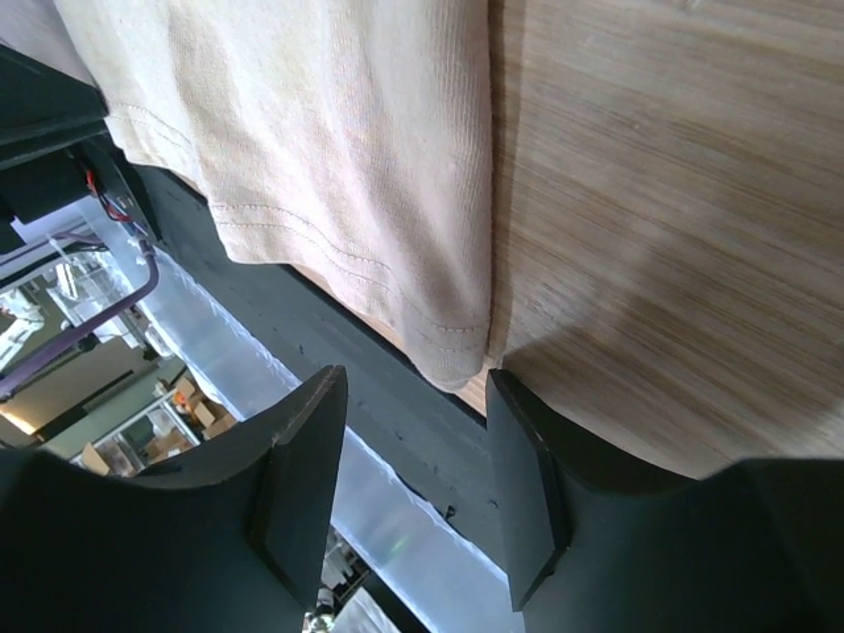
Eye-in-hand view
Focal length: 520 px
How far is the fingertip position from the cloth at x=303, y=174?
6.8 cm.
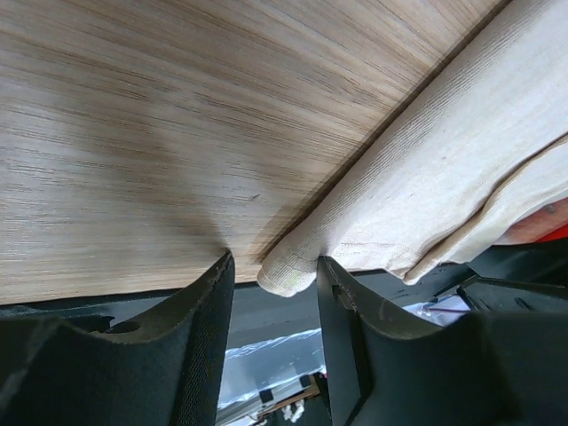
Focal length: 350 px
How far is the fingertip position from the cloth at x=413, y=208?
7.1 cm.
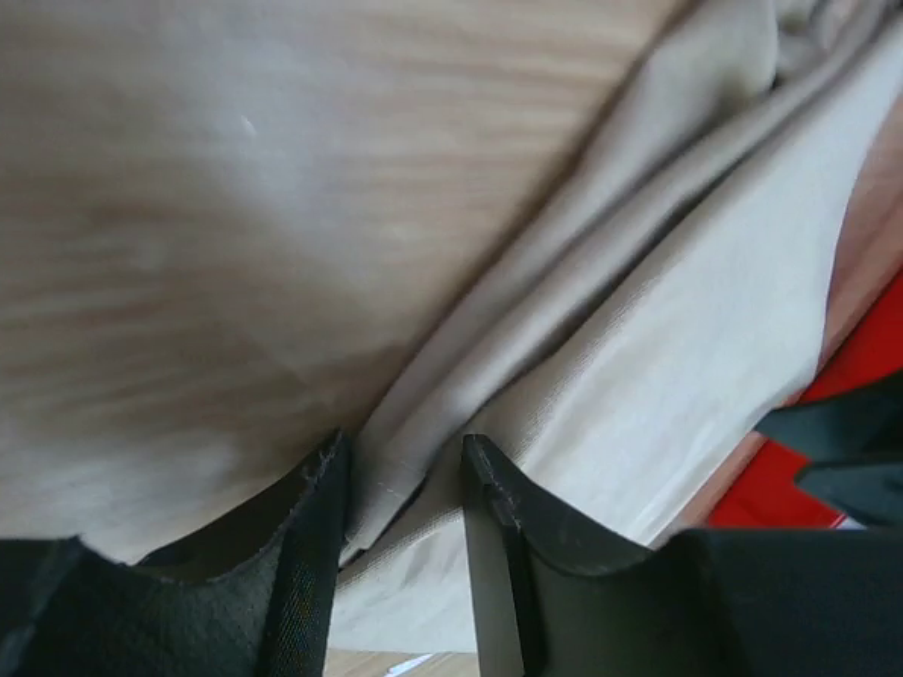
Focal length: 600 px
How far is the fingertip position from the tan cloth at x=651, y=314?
7.9 cm.
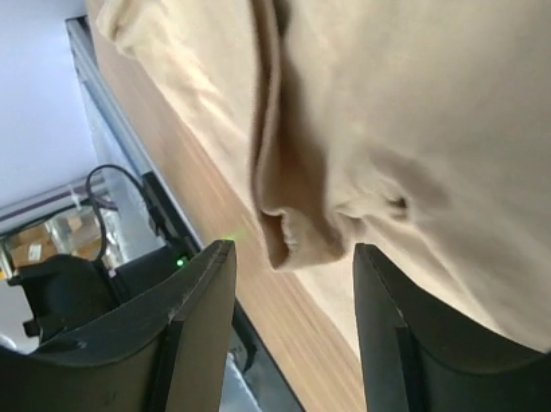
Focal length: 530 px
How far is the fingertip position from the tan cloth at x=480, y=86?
6.6 cm.
